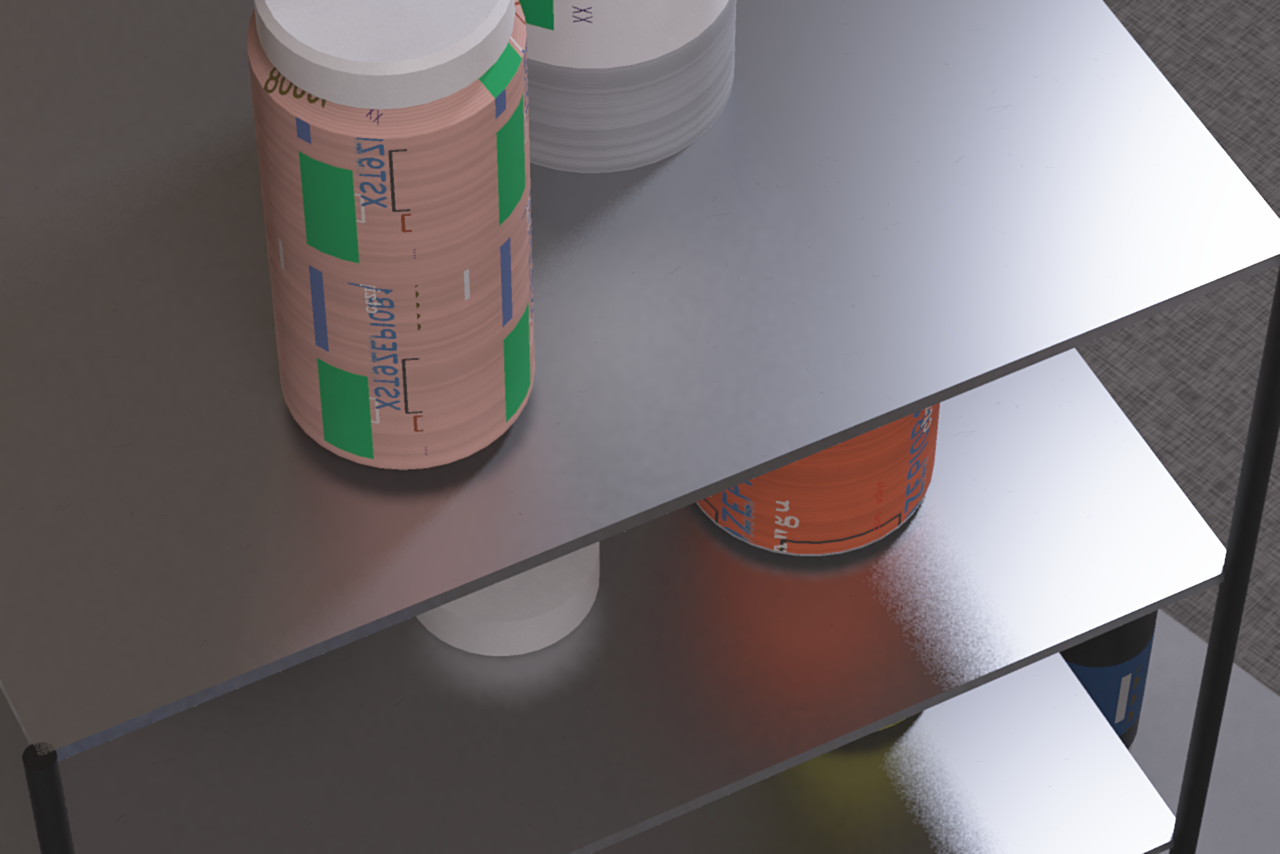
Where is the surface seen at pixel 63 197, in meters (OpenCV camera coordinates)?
(-0.151, -0.060, 1.103)

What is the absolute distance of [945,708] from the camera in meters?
1.343

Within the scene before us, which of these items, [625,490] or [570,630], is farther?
[570,630]

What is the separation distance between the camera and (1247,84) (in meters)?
2.539

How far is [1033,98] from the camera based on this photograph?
3.696 ft

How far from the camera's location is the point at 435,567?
3.375 ft

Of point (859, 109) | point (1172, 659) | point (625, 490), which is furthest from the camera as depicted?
point (1172, 659)

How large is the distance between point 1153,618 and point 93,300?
0.499 metres

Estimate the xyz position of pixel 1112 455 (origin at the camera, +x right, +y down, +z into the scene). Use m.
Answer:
(0.138, 0.008, 1.229)

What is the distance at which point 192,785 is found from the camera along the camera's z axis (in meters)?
1.156

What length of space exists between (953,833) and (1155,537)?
0.149m

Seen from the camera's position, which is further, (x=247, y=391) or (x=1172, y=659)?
(x=1172, y=659)

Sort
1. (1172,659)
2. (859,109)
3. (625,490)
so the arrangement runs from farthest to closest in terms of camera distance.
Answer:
(1172,659) → (859,109) → (625,490)

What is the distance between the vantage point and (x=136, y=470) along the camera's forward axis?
104.7cm

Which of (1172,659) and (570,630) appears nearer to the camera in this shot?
(570,630)

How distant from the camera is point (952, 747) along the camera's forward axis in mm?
1334

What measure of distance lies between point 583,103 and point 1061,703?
0.343 metres

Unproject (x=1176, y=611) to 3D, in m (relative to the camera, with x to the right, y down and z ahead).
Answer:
(0.293, 0.101, 2.295)

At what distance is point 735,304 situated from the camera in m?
1.081

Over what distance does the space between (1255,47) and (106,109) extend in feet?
5.028

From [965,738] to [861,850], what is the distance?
0.054 meters

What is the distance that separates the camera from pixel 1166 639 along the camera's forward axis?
5.048ft
